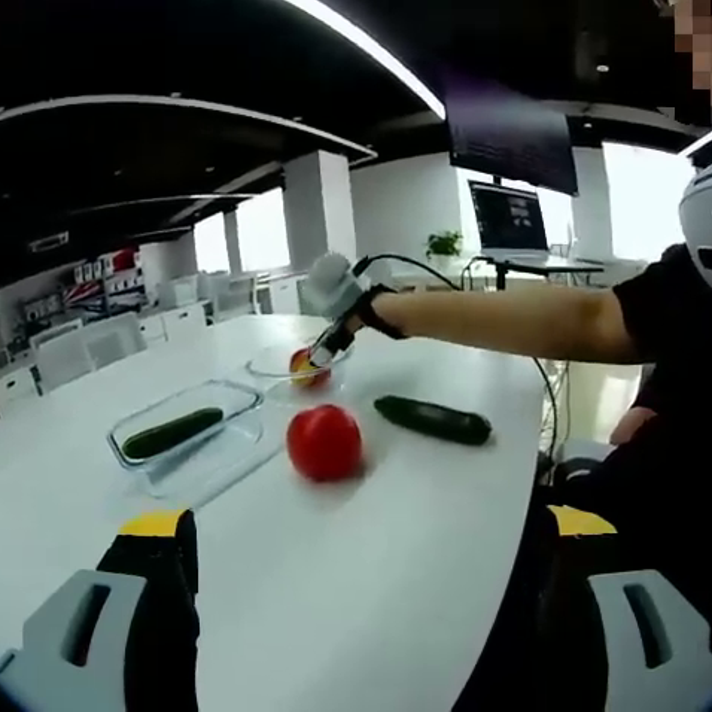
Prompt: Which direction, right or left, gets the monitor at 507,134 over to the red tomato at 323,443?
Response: left

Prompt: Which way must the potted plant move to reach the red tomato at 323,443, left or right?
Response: left

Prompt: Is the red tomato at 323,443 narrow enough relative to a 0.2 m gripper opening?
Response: yes

